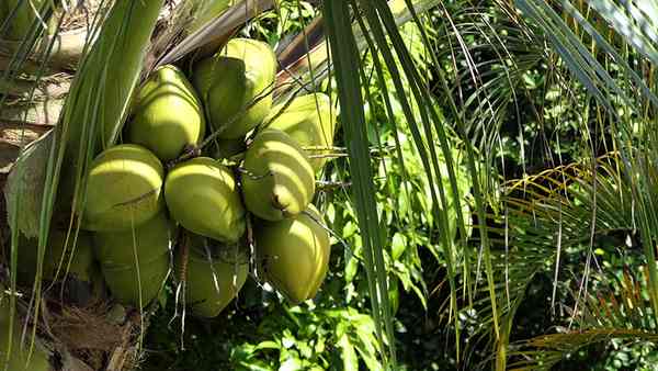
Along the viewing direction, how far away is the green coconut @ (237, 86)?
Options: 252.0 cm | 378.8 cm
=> 378.8 cm
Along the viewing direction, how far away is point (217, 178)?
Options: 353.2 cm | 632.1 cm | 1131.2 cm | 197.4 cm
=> 353.2 cm
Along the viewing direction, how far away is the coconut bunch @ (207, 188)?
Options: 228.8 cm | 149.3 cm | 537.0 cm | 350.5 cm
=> 350.5 cm
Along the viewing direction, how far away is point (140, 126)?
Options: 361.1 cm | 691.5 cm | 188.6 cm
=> 361.1 cm
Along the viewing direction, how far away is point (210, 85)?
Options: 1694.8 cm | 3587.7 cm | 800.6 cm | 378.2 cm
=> 378.2 cm
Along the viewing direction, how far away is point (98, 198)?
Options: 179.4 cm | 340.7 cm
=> 340.7 cm
